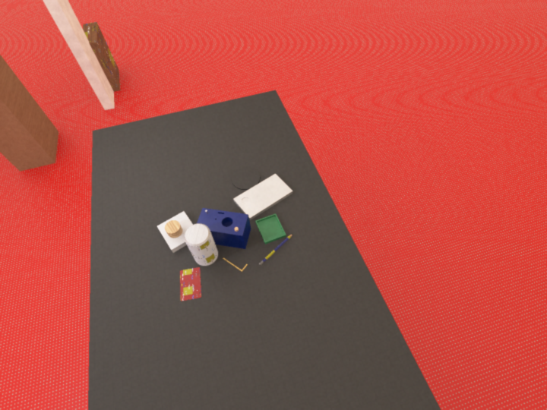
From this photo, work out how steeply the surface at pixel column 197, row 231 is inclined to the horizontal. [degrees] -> 0 degrees
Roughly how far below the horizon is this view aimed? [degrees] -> 55 degrees
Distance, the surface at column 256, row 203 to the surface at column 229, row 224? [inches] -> 5 in
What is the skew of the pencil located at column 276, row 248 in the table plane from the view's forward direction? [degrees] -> 48 degrees
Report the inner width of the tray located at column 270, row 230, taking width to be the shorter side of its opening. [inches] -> 2 in
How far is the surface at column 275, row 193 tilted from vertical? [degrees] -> 90 degrees
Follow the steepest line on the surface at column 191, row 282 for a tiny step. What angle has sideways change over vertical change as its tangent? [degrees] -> 90 degrees
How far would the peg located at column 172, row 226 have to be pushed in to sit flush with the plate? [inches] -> 1 in
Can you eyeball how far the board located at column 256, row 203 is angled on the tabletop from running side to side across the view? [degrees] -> 37 degrees
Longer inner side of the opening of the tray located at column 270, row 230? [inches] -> 3 in
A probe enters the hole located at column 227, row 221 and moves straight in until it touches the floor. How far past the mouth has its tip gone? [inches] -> 1 in
